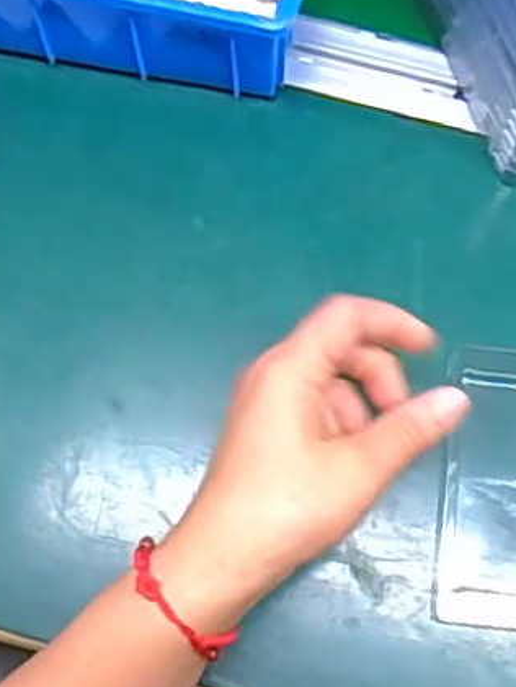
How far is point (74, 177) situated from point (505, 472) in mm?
254

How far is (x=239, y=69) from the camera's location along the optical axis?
45.3cm

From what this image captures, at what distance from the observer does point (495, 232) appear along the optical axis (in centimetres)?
45.3

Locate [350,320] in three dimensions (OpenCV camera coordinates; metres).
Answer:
(0.036, -0.009, 0.362)

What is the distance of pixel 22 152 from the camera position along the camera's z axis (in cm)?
47.2

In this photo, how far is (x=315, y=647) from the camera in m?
0.40

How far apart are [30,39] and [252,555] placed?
28.4cm

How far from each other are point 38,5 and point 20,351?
0.525 ft

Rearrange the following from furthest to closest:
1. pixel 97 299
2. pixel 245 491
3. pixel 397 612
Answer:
pixel 97 299, pixel 397 612, pixel 245 491

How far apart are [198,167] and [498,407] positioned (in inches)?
7.50

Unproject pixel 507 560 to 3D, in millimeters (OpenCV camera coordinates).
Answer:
(113, 99, 412)

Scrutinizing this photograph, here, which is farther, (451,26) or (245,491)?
(451,26)

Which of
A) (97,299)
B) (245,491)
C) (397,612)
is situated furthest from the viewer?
(97,299)

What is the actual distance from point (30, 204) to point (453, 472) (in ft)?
0.79

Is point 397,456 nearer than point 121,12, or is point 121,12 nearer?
point 397,456

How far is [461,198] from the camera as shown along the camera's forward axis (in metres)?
0.46

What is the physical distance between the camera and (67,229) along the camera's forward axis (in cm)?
46.0

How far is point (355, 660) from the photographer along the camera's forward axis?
403mm

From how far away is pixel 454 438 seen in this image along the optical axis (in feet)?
1.40

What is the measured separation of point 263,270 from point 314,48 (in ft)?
0.43

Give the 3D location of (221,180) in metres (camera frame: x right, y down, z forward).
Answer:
(-0.018, -0.081, 0.471)

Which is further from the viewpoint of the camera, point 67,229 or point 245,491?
point 67,229

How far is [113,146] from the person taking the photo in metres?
0.48
